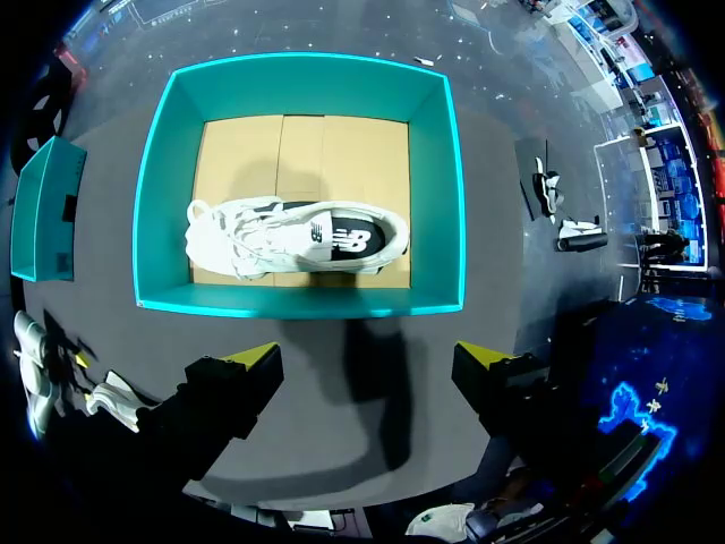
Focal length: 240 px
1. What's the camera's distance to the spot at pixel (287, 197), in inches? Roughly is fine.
13 in
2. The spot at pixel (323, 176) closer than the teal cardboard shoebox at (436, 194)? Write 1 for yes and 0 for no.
0
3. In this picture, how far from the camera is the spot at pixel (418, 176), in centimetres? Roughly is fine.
34 cm
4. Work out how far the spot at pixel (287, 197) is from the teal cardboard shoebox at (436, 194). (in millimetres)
212 mm
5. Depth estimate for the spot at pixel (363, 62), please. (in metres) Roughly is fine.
0.22 m
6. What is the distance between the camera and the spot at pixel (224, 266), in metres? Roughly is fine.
0.26 m
